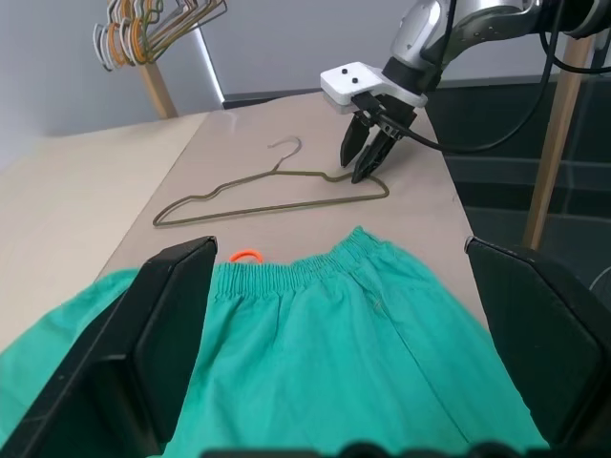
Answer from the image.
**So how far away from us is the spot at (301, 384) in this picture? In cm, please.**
24.9 cm

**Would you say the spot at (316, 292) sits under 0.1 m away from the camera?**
no

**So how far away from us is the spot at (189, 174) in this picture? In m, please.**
0.536 m

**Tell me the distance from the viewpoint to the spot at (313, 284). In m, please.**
0.303 m

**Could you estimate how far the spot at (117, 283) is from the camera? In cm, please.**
35.0 cm

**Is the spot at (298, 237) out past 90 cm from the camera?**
no

